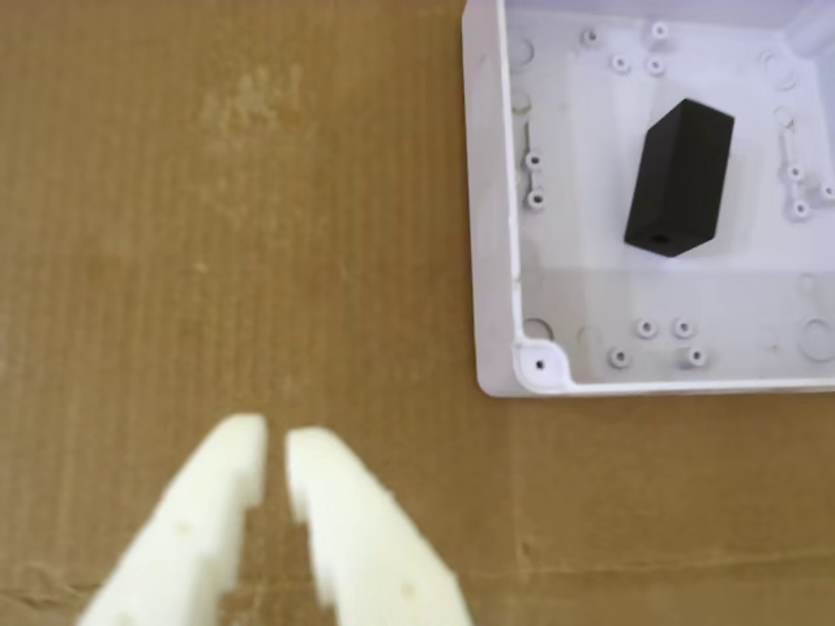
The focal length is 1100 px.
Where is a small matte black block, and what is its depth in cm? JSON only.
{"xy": [676, 201], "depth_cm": 22.9}
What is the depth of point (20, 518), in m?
0.21
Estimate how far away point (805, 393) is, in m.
0.24
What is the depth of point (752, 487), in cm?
22.4
